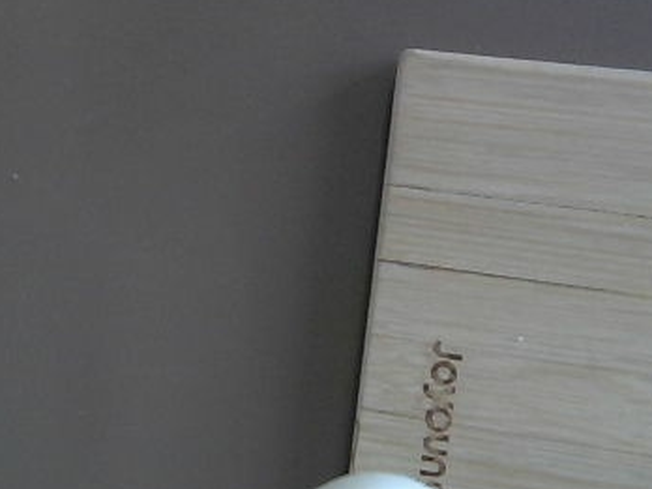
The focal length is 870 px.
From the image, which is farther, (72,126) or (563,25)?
(72,126)

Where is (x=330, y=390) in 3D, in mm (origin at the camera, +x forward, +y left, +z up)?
(281, -1, -46)

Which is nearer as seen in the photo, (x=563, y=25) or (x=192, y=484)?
(x=563, y=25)

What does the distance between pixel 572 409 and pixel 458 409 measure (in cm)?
3.3

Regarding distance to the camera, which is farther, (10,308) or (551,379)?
(10,308)

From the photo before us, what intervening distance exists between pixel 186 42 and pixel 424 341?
0.122 m

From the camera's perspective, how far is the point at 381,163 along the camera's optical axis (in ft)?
0.897

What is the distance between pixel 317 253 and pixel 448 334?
0.048 meters

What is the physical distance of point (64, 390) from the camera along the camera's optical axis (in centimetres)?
29.4

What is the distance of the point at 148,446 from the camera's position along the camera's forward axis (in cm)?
29.1

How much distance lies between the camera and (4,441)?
0.298m

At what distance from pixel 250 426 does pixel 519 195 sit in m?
0.114

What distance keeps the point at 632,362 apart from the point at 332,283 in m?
0.093

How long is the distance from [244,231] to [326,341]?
4.4 centimetres

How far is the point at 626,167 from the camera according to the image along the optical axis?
0.833 ft

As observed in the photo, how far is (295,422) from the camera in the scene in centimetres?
28.4

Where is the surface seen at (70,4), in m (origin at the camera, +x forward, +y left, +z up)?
(0.282, 0.085, 0.080)

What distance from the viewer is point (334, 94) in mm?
274

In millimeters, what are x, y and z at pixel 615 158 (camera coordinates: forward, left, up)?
(254, -85, 25)

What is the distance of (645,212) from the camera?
0.254 m

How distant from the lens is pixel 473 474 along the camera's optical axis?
0.267 metres
